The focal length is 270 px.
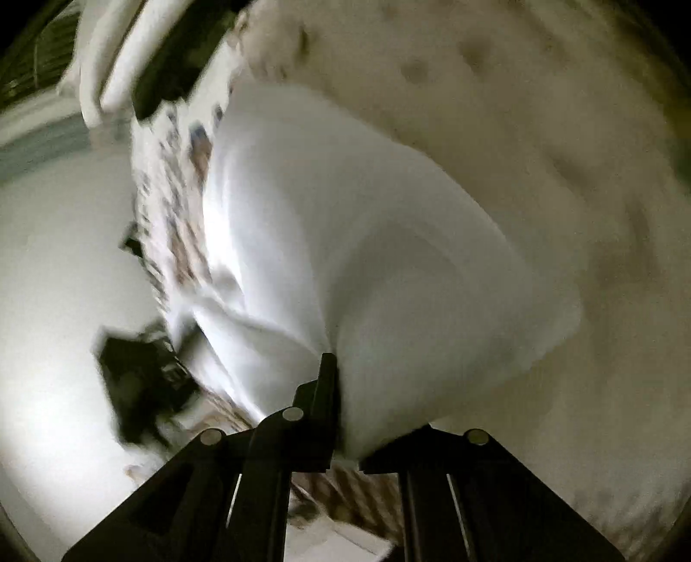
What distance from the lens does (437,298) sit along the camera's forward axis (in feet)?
0.28

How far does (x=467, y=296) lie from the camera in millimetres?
83

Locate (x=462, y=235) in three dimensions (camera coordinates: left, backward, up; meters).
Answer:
(-0.041, -0.084, 0.019)

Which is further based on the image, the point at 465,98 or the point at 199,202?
the point at 199,202

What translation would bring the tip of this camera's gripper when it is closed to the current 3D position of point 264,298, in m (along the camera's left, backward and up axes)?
(0.043, -0.007, 0.033)

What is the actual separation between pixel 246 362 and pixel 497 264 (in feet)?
0.46

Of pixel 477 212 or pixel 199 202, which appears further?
pixel 199 202

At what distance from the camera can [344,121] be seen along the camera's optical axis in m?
0.10

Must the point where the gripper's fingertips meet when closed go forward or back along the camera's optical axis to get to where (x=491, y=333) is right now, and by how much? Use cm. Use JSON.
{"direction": "back", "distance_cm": 5.0}

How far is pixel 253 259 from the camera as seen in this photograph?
5.34 inches

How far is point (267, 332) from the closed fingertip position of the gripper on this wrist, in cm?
4.8

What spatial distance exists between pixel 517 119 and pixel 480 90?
1.8 centimetres

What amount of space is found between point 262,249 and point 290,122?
2.60 inches

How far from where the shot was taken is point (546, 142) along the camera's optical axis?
0.06 m

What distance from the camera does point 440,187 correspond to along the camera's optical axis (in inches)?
3.37

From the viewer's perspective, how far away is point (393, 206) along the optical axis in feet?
0.31

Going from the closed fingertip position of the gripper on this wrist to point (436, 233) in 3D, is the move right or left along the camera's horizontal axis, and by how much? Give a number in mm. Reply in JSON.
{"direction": "right", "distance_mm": 31}

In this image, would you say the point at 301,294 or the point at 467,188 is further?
the point at 301,294

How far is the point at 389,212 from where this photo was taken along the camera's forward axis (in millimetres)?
95

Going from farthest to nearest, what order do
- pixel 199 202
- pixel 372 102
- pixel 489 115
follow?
pixel 199 202, pixel 372 102, pixel 489 115

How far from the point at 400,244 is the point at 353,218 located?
0.02m

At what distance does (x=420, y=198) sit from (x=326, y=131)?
0.172 feet

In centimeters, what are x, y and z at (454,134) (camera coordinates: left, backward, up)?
(-4.3, -8.3, 6.1)

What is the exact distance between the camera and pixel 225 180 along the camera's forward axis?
135mm

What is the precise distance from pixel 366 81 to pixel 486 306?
0.363ft

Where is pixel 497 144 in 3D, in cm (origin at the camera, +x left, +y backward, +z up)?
(-5.6, -7.4, 5.4)

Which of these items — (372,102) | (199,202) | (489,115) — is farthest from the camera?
(199,202)
